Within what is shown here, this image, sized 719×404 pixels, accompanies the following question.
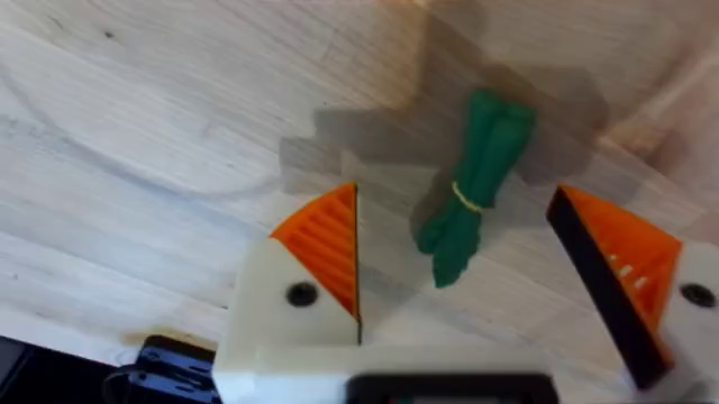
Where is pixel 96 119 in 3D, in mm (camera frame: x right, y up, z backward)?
(-125, 42, -197)

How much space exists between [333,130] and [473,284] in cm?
12.4

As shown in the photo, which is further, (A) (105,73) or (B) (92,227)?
(B) (92,227)

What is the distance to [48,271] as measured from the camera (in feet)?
0.829

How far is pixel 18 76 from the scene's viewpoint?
0.615 ft

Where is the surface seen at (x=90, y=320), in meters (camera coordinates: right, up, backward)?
(-0.180, -0.077, -0.276)

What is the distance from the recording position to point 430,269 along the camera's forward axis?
23.8 centimetres

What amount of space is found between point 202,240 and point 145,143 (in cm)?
6.2

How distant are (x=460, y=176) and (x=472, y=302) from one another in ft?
0.308

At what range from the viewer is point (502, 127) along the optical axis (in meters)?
0.186

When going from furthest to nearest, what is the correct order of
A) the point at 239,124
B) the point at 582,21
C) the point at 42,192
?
the point at 42,192 > the point at 239,124 > the point at 582,21

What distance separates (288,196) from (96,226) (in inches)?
4.48

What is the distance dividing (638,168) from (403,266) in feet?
0.419

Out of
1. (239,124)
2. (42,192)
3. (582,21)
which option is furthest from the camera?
(42,192)

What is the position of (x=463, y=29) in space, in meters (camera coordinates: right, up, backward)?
(0.044, 0.073, -0.170)

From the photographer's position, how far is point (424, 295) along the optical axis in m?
0.249

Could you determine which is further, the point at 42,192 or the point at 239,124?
the point at 42,192

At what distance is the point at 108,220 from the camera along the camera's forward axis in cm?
22.9

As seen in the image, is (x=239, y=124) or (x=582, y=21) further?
(x=239, y=124)

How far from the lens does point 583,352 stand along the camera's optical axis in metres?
0.270

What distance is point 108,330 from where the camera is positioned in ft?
0.924

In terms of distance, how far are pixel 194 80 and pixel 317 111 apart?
57 millimetres

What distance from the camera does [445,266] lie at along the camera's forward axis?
215 millimetres
